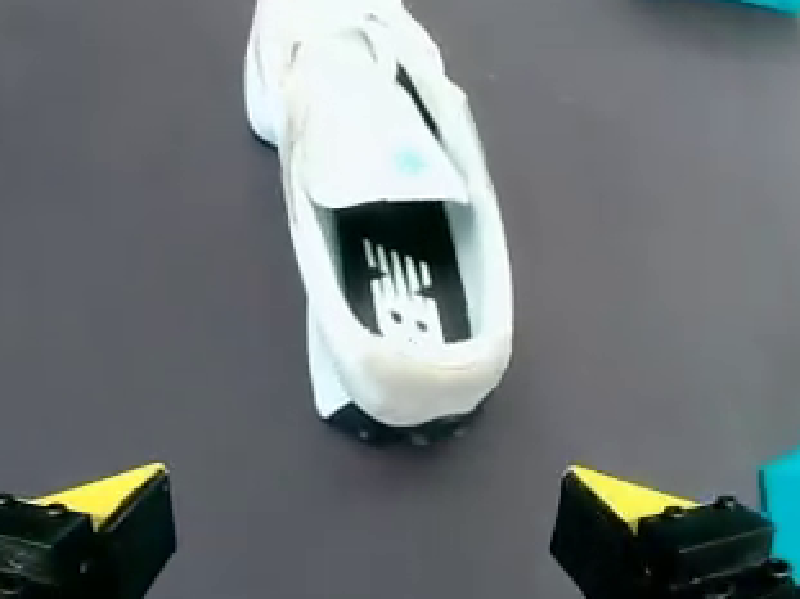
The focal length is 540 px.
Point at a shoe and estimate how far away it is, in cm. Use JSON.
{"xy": [389, 194], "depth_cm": 20.7}
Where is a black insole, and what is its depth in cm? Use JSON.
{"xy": [400, 276], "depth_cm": 26.2}
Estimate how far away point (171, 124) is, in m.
0.314
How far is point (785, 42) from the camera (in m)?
0.402
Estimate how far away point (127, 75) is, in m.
0.320
